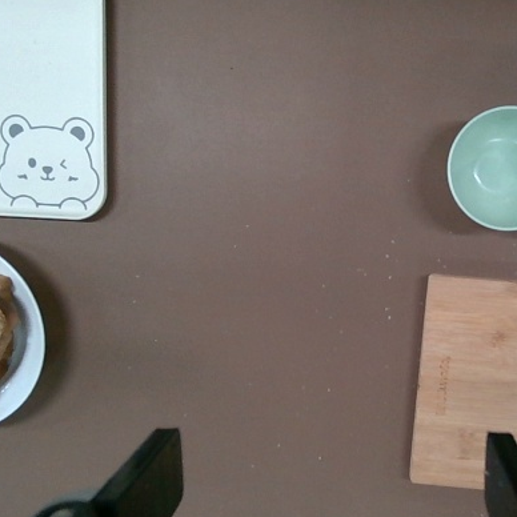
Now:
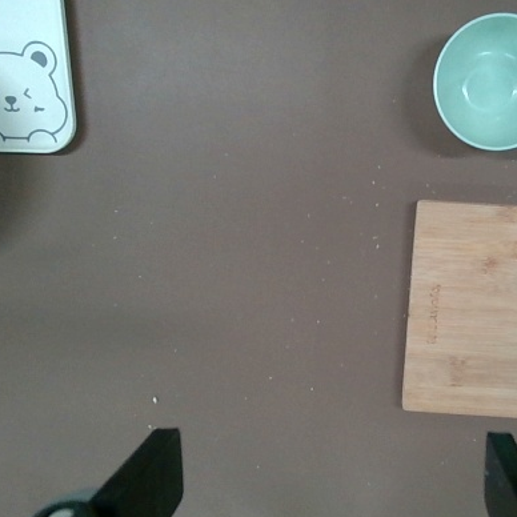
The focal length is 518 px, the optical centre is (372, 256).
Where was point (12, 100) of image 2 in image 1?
[49, 170]
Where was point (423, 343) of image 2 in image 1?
[432, 414]
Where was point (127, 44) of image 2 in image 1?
[160, 122]
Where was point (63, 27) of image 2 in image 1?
[103, 105]
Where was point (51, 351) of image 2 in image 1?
[61, 412]
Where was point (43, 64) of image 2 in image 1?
[81, 138]
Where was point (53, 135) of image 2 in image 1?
[84, 203]
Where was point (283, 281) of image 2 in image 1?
[296, 349]
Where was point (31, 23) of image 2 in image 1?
[73, 100]
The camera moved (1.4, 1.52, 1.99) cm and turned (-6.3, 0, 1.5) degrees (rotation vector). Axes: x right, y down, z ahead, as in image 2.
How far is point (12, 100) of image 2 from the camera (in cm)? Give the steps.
Same point in image 1: (49, 170)
Lens distortion: small
With the camera's turn undone = (49, 170) rotated by (6.3, 0, -1.5) degrees = (38, 119)
Disparity in x = 38 − 12 = 26 px
Pixels from centre = 38 − 372 = -334 px
Depth = (focal length × move right − pixels from centre × move ahead) / disparity = (518 × 1.4 − (-334) × 1.99) / 26 = (725.2 − (-664.66)) / 26 = 1389.86 / 26 = 53.5 cm
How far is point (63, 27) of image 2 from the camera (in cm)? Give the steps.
Same point in image 1: (103, 105)
Lens distortion: small
With the camera's turn undone = (103, 105) rotated by (6.3, 0, -1.5) degrees = (88, 48)
Disparity in x = 88 − 63 = 25 px
Pixels from centre = 88 − 372 = -284 px
Depth = (focal length × move right − pixels from centre × move ahead) / disparity = (518 × 1.4 − (-284) × 1.99) / 25 = (725.2 − (-565.16)) / 25 = 1290.36 / 25 = 51.6 cm
